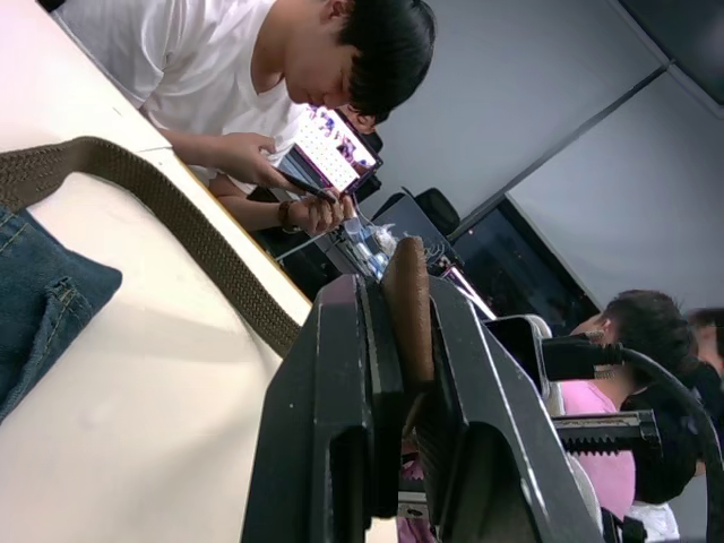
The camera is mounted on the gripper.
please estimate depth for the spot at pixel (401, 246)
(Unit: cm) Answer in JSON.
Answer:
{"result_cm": 8.0}
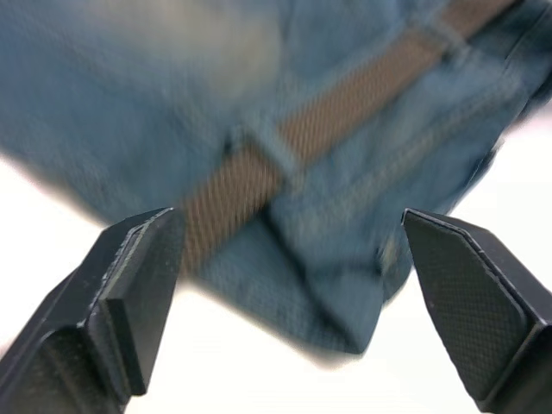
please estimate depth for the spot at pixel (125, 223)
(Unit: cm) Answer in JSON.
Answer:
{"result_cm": 7.7}
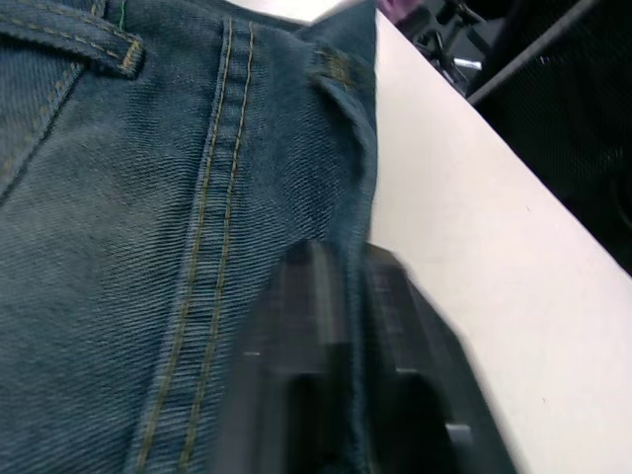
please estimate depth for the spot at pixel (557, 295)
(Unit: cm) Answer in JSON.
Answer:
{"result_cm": 13.5}
